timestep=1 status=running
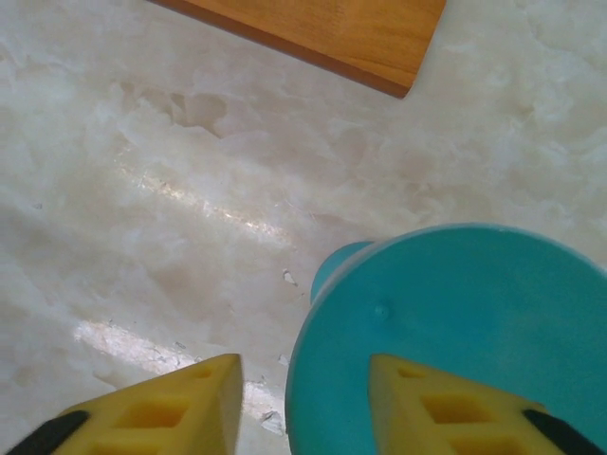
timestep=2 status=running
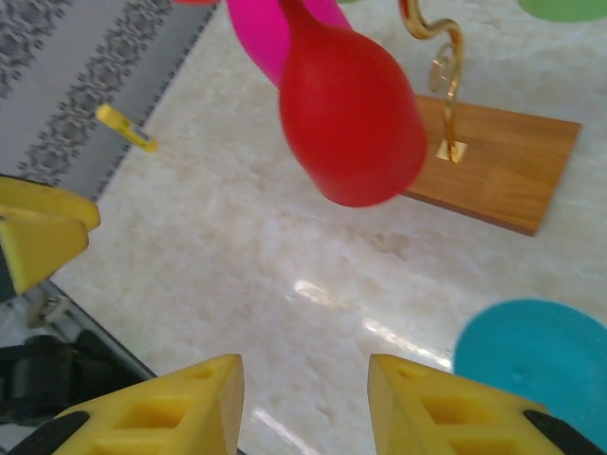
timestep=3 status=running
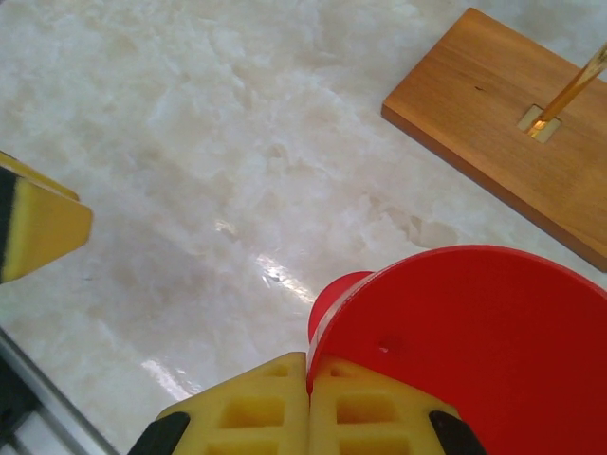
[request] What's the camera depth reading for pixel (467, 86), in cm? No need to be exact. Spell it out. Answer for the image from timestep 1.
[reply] twenty-five centimetres
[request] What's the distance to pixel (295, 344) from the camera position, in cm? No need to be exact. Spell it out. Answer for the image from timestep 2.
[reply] forty-two centimetres
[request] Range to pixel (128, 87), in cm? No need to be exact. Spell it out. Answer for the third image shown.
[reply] thirty-six centimetres
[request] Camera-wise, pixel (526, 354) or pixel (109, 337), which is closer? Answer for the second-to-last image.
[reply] pixel (526, 354)
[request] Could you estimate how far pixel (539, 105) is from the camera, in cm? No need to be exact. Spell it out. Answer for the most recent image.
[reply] twenty-nine centimetres
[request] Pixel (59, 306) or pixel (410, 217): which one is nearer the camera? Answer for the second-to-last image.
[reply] pixel (410, 217)
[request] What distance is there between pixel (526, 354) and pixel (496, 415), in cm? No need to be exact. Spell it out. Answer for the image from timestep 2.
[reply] nineteen centimetres
